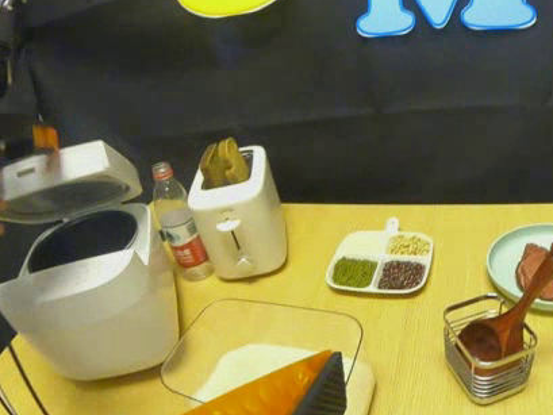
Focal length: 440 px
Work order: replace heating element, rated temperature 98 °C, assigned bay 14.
### Judging by depth only, is point <383, 42> nearer to the viewer than the chopstick holder located at <491, 364>?
no

### How far away from the viewer does point <387, 138> sit?
844 millimetres from the camera.

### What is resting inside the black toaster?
The toaster is white rather than black, and slices of bread are protruding from its top.

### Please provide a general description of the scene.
A light wooden table stands before a dark backdrop and holds several kitchen items, including an appliance with an open lid, a plastic bottle, and a toaster. A divided dish of beans or grains, a wire basket with a wooden spoon, and a plate of food are arranged toward the right. Part of an orange and black gripper is visible at the lower edge.

### Report the point-to-point distance between the chopstick holder located at <491, 364> and point <441, 79>.
Around 606 millimetres.

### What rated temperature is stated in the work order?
The work order states a rated temperature of 98 °C.

### Pick the farther one: point <523, 308> or point <233, 72>.
Point <233, 72>.

